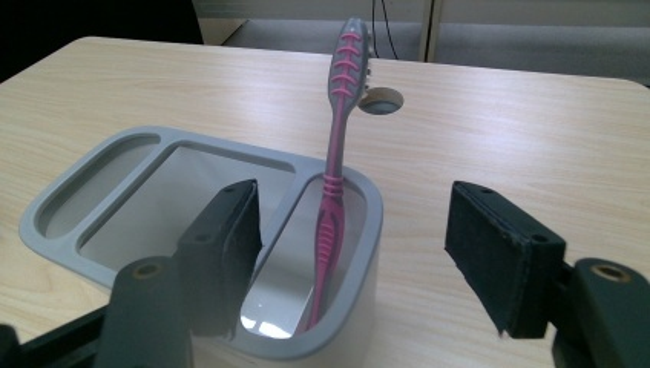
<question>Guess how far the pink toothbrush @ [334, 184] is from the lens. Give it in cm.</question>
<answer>Approximately 13.2 cm.</answer>
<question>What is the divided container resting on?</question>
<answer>A light wood-grain tabletop</answer>
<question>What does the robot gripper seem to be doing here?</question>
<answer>Picking up or placing a toothbrush</answer>
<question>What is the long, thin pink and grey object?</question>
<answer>It is a toothbrush.</answer>
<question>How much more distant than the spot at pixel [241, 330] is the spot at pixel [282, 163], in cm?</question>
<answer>Approximately 6.2 cm.</answer>
